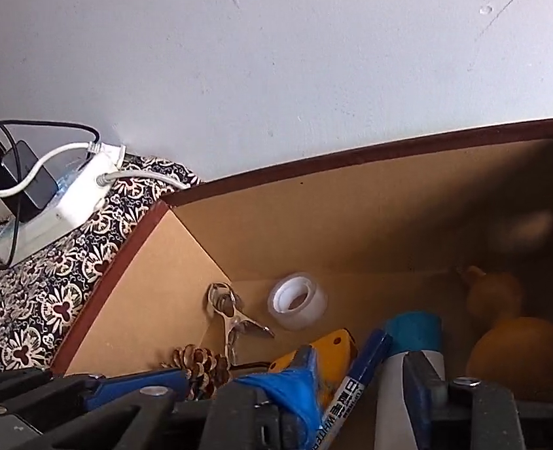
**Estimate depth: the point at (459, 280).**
31.7 cm from the camera.

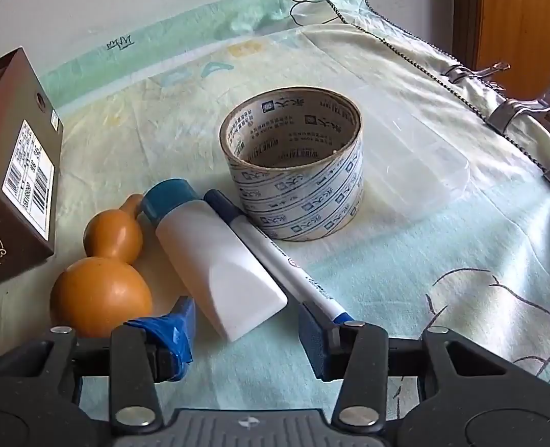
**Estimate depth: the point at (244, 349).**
18.2 cm from the camera.

